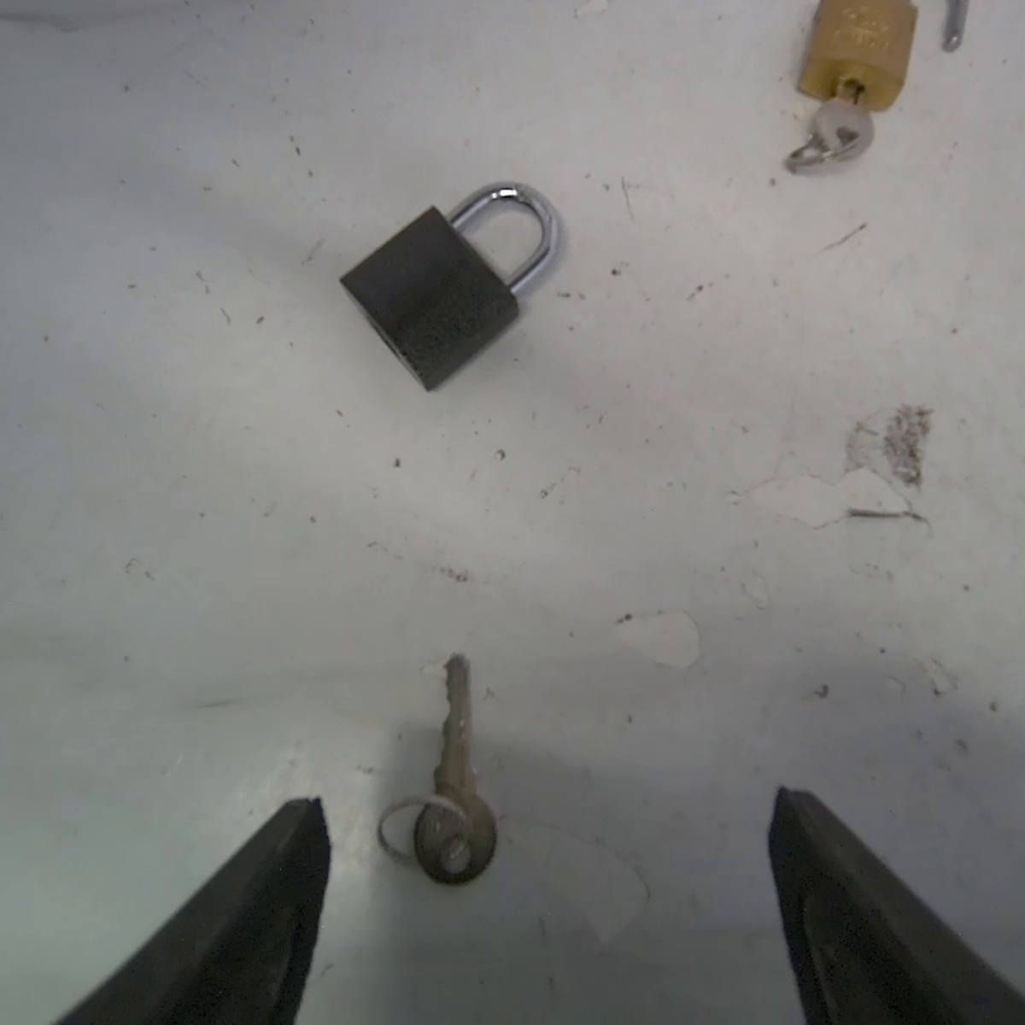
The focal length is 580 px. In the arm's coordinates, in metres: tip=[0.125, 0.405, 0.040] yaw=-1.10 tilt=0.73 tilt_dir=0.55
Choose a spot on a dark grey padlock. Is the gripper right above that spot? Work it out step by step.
Dark grey padlock: at (425, 286)
Spot straight below the gripper: (545, 794)
Error right in the image: about -0.026 m
Error up in the image: about 0.101 m
Image right, in the arm's axes = (cos(yaw), sin(yaw)) = (cos(-1.10), sin(-1.10)) = (0.454, -0.891)
Image up, in the arm's axes = (-sin(yaw), cos(yaw)) = (0.891, 0.454)
Move = error right * image right + error up * image up = -0.026 * (0.454, -0.891) + 0.101 * (0.891, 0.454) = (0.078, 0.069) m
Target = tip + move = (0.125, 0.405) + (0.078, 0.069) = (0.203, 0.474) m
Length of the move = sqrt(0.078^2 + 0.069^2) = 0.104 m
Lined up (within 0.02 m)? 0.104 >= 0.02, so no
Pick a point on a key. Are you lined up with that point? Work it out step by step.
Key: at (453, 841)
Spot straight below the gripper: (545, 794)
Error right in the image: about -0.019 m
Error up in the image: about -0.008 m
Image right, in the arm's axes = (cos(yaw), sin(yaw)) = (cos(-1.10), sin(-1.10)) = (0.454, -0.891)
Image up, in the arm's axes = (-sin(yaw), cos(yaw)) = (0.891, 0.454)
Move = error right * image right + error up * image up = -0.019 * (0.454, -0.891) + (-0.008) * (0.891, 0.454) = (-0.016, 0.013) m
Target = tip + move = (0.125, 0.405) + (-0.016, 0.013) = (0.109, 0.418) m
Length of the move = sqrt((-0.016)^2 + 0.013^2) = 0.021 m
Lined up (within 0.02 m)? 0.021 >= 0.02, so no
